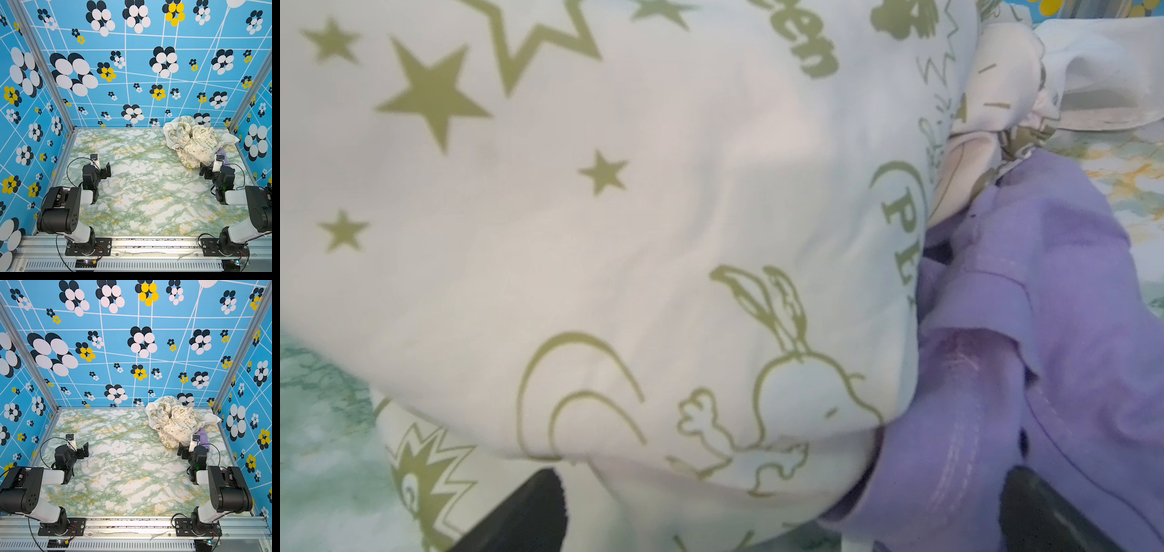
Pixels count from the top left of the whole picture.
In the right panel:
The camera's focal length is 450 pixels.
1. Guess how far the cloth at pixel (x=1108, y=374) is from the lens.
11.9 centimetres
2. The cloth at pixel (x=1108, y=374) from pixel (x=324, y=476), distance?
28.1 centimetres
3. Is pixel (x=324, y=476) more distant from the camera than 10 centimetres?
Yes
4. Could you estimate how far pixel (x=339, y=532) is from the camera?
19.0 centimetres
